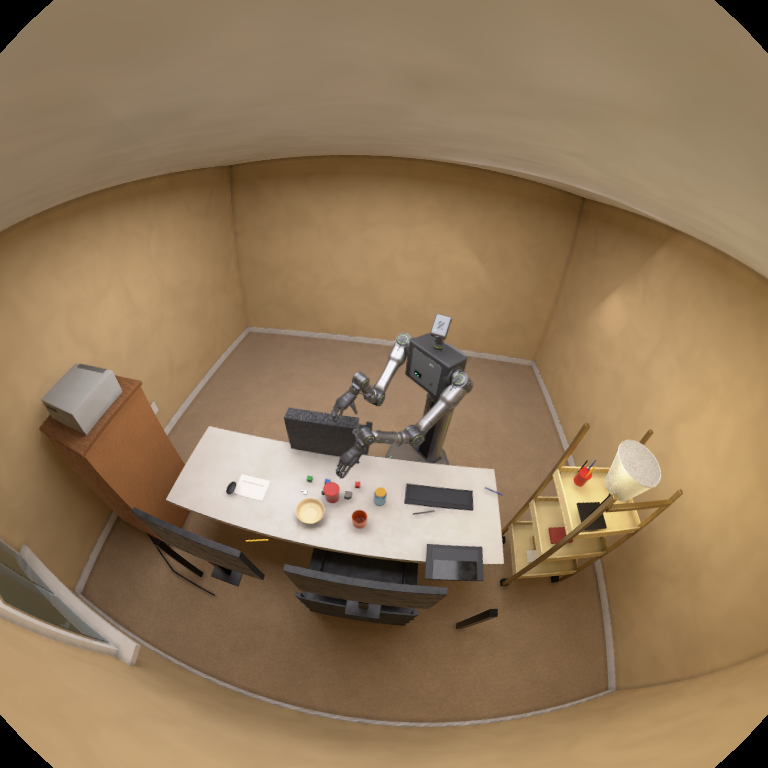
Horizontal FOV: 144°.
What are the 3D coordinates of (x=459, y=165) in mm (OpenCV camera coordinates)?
(888, -2571, 2880)

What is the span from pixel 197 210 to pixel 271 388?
96.58 inches

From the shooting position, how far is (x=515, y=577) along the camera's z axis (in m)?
1.776

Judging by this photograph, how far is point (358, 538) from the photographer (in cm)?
161.5

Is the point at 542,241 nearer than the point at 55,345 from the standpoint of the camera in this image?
No

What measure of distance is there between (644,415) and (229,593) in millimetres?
3674

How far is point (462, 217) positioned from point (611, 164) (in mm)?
2986

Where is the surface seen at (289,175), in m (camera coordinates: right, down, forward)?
(-1.203, -2.654, 3.132)

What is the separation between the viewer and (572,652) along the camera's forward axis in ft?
4.727

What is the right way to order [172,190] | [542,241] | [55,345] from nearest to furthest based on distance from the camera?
[55,345] < [172,190] < [542,241]

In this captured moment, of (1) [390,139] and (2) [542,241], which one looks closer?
(1) [390,139]

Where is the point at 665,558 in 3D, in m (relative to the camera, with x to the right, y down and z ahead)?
(2.029, 1.258, 1.262)

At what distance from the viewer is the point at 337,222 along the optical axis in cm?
351.5

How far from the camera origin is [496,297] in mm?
3905

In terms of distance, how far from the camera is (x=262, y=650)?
148.8cm

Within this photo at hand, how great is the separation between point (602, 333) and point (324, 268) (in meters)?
3.559

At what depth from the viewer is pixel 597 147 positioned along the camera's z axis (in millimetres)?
510

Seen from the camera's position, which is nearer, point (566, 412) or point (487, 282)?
point (566, 412)

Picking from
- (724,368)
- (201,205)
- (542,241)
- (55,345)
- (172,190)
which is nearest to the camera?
(724,368)

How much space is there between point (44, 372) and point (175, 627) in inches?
86.54

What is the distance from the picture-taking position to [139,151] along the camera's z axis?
665mm

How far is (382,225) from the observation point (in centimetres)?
349.1

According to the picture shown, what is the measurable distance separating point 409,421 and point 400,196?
270.8cm
